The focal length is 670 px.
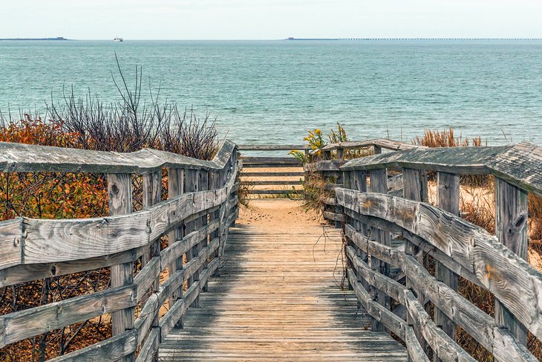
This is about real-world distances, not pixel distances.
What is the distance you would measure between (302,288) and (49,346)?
2697mm

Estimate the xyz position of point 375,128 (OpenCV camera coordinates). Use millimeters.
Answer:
(5905, -2984, 37969)

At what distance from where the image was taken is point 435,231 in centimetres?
369

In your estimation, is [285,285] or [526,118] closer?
[285,285]

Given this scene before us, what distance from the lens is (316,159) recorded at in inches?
504

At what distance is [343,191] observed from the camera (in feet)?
22.2

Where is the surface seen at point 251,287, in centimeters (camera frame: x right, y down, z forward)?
(-21, 115, 727)

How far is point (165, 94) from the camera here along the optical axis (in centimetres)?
5512

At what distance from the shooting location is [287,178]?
20.0m

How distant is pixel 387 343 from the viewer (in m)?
5.40

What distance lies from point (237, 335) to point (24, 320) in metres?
2.90

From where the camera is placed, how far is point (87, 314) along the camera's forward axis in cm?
333

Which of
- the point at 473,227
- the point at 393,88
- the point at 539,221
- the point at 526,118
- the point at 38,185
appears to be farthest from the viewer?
the point at 393,88

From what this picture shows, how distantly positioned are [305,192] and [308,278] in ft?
16.0

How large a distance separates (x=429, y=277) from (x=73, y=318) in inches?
80.7

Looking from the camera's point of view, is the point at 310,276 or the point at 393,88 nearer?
the point at 310,276

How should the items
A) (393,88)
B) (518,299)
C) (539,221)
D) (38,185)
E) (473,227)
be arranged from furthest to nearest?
(393,88)
(539,221)
(38,185)
(473,227)
(518,299)

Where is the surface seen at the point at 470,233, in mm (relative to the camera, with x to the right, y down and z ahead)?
(923, 241, 3105)

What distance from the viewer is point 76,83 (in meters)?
66.2

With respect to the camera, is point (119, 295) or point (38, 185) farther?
point (38, 185)

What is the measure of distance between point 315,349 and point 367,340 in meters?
0.49

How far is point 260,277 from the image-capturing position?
7.66 metres

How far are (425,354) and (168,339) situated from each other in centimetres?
221
